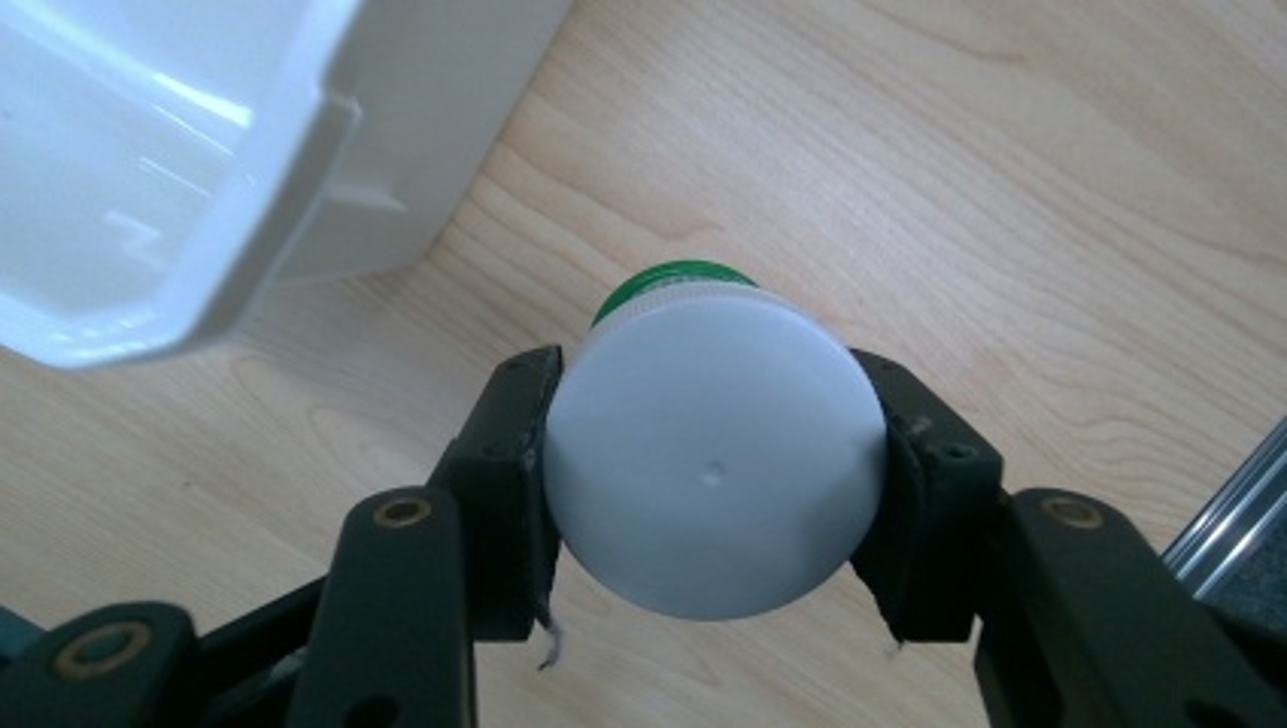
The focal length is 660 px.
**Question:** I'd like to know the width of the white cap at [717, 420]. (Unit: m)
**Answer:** 0.041 m

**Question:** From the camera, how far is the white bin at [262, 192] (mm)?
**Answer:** 87 mm

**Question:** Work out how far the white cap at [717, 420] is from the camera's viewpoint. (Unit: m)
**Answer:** 0.078 m

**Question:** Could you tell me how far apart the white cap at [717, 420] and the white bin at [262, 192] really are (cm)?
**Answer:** 6.7 cm

